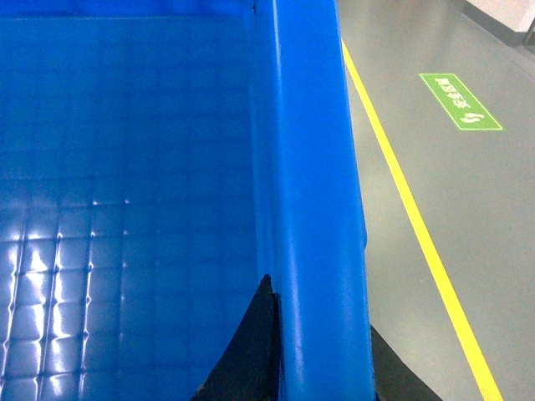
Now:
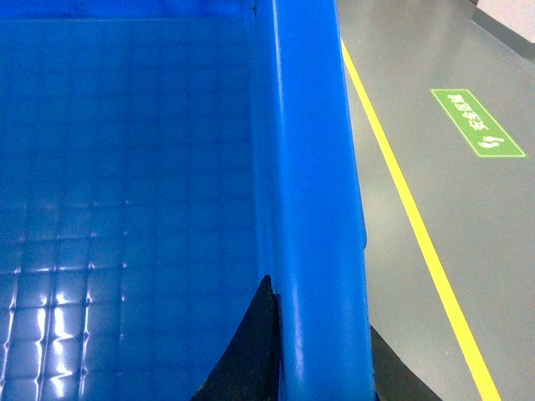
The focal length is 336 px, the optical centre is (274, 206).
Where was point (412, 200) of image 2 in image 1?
[398, 166]
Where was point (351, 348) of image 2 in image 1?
on the gripper
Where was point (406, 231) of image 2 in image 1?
[391, 193]
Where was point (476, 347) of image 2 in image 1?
[449, 286]
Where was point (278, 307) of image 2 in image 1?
on the gripper
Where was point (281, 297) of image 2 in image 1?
on the gripper
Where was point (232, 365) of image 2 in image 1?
on the gripper
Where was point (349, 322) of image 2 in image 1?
on the gripper
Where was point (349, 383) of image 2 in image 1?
on the gripper
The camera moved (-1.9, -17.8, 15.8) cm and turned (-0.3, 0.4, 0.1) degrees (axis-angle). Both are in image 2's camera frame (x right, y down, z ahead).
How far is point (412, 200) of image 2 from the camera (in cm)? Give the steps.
Match in image 1: (398, 166)
Lens distortion: small
Corrected for the turn = (398, 166) rotated by (0.3, -0.4, -0.1) degrees = (395, 164)
Disparity in y = 164 - 200 = -36 px
Pixels from centre = 164 - 206 = -42 px
Depth = (focal length * move down - pixels from centre * move ahead) / disparity = (336 * (-17.8) - (-42) * 15.8) / (-36) = (-5980.8 - (-663.6)) / (-36) = -5317.2 / (-36) = 147.7 cm
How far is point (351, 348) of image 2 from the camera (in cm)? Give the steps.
Match in image 1: it moves with the camera, so can't triangulate
Estimated depth: about 6.2 cm
